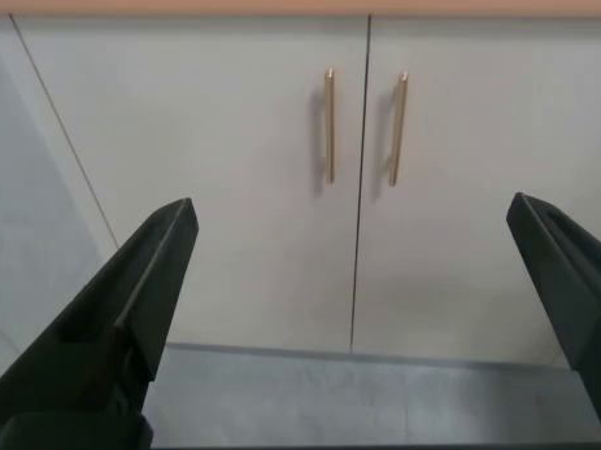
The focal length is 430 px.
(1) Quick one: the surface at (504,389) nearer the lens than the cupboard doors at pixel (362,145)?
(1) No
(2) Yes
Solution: (1) No
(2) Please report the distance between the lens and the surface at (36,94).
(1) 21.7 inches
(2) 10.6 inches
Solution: (1) 21.7 inches
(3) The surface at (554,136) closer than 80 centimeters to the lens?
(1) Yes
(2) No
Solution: (1) Yes
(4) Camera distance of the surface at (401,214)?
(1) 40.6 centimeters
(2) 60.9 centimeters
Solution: (2) 60.9 centimeters
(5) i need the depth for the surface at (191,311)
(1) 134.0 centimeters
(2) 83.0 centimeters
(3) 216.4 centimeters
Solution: (2) 83.0 centimeters
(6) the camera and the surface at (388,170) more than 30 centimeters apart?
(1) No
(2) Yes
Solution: (2) Yes
